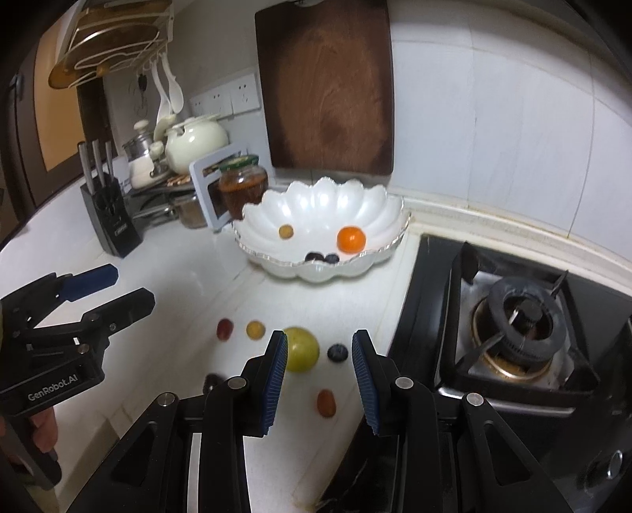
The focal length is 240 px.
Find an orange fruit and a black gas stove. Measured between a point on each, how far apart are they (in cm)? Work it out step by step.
Orange fruit: pixel (350, 239), depth: about 36.3 cm
Black gas stove: pixel (518, 320), depth: about 20.0 cm
Offset in the image plane: about 20.1 cm
Depth offset = 36.3 - 20.0 = 16.3 cm
Straight-line distance = sqrt(offset in the image plane^2 + depth offset^2) = sqrt(20.1^2 + 16.3^2) = 25.9 cm
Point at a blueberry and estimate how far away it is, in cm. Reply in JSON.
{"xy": [338, 352], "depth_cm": 24.4}
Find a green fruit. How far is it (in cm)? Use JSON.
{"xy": [302, 349], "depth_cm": 22.4}
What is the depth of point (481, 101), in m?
0.262
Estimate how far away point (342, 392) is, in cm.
22.1
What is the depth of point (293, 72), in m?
0.346
